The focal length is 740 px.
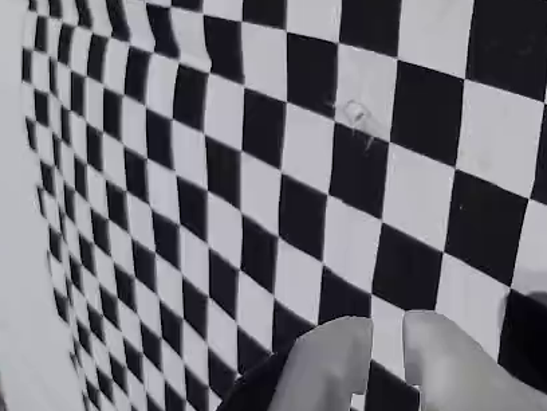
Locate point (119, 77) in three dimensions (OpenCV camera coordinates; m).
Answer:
(-0.063, -0.051, 0.287)

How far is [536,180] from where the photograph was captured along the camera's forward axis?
0.140 meters

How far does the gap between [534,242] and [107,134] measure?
0.686 feet

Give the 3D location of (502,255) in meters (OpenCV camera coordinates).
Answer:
(0.048, 0.011, 0.151)

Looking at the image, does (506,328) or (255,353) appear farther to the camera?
(255,353)

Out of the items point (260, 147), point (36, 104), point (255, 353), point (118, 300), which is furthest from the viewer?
point (36, 104)

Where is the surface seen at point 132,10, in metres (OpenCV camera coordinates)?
(-0.055, -0.074, 0.267)

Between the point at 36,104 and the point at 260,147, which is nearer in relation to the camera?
the point at 260,147

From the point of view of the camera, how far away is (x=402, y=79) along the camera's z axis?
0.164 metres

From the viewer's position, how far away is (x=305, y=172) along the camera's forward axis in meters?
0.201

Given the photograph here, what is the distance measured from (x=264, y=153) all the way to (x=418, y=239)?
2.45 inches

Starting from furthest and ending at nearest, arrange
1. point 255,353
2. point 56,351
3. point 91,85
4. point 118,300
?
1. point 56,351
2. point 118,300
3. point 91,85
4. point 255,353

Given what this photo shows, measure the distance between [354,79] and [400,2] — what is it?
25 mm

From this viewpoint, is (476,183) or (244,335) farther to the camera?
(244,335)

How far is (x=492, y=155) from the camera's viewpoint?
0.485 ft

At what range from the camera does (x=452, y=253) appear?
163 mm

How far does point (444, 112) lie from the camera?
15.6 cm

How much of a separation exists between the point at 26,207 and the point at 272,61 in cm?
29.7

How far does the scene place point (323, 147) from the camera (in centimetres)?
19.3

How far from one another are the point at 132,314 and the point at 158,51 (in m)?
0.131

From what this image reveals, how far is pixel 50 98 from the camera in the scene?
0.365 m

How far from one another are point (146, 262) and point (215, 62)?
107 mm

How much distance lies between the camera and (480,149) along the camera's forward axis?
0.150m
